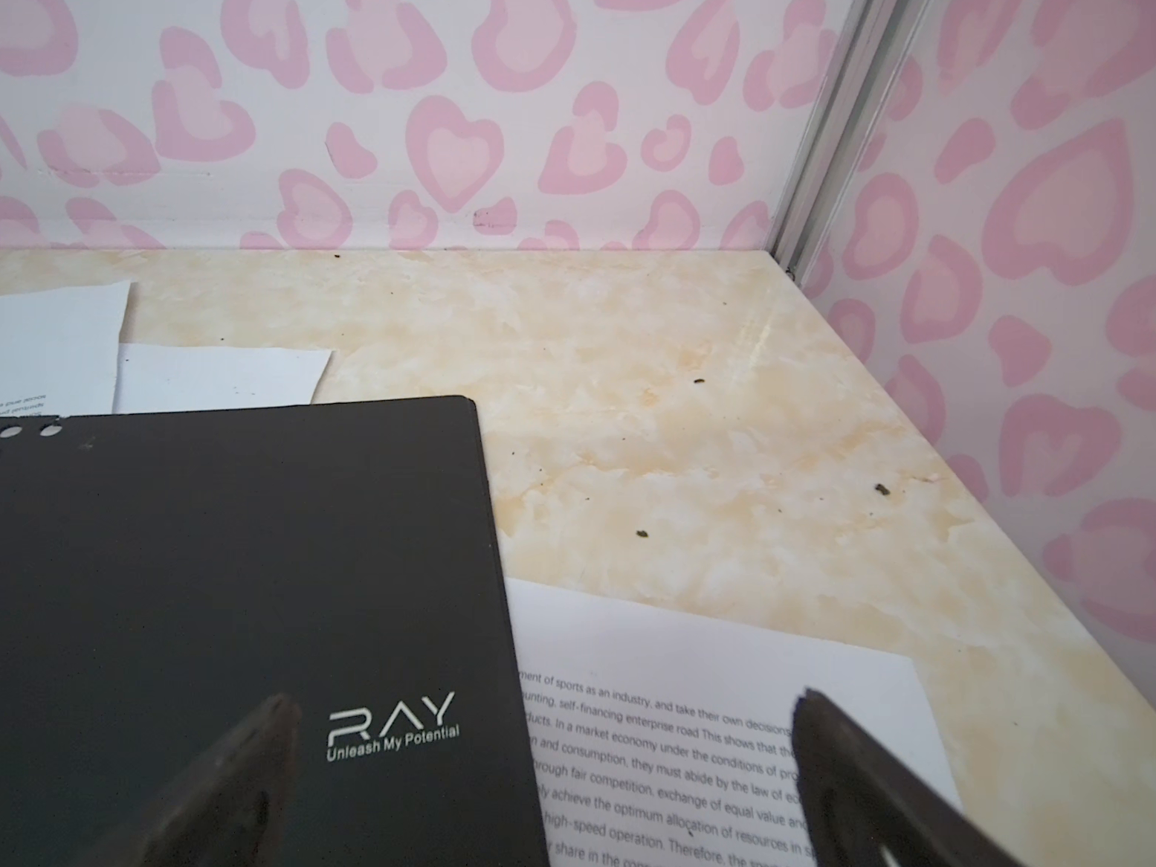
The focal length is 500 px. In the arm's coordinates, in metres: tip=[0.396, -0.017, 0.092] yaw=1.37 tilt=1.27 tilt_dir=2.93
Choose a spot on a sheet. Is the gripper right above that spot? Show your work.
Sheet: at (662, 694)
Going straight down, the gripper lands at: (525, 822)
Offset right in the picture ≈ 0.049 m
Offset up in the picture ≈ 0.038 m
Picture right, in the arm's axes = (cos(yaw), sin(yaw)) = (cos(1.37), sin(1.37)) = (0.199, 0.980)
Picture up, in the arm's axes = (-sin(yaw), cos(yaw)) = (-0.980, 0.199)
Move = offset right × picture right + offset up × picture up = 0.049 × (0.199, 0.980) + 0.038 × (-0.980, 0.199) = (-0.027, 0.056) m
New position = tip + move = (0.396, -0.017) + (-0.027, 0.056) = (0.369, 0.039) m
Length of the move = √((-0.027)² + 0.056²) = 0.062 m
Lined up (within 0.02 m)? 0.062 ≥ 0.02, so no
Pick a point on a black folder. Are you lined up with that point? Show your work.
Black folder: at (92, 580)
Going straight down, the gripper lands at: (525, 822)
Offset right in the picture ≈ -0.170 m
Offset up in the picture ≈ 0.073 m
Picture right, in the arm's axes = (cos(yaw), sin(yaw)) = (cos(1.37), sin(1.37)) = (0.199, 0.980)
Picture up, in the arm's axes = (-sin(yaw), cos(yaw)) = (-0.980, 0.199)
Move = offset right × picture right + offset up × picture up = -0.170 × (0.199, 0.980) + 0.073 × (-0.980, 0.199) = (-0.105, -0.152) m
New position = tip + move = (0.396, -0.017) + (-0.105, -0.152) = (0.291, -0.169) m
Length of the move = √((-0.105)² + (-0.152)²) = 0.185 m
Lined up (within 0.02 m)? 0.185 ≥ 0.02, so no
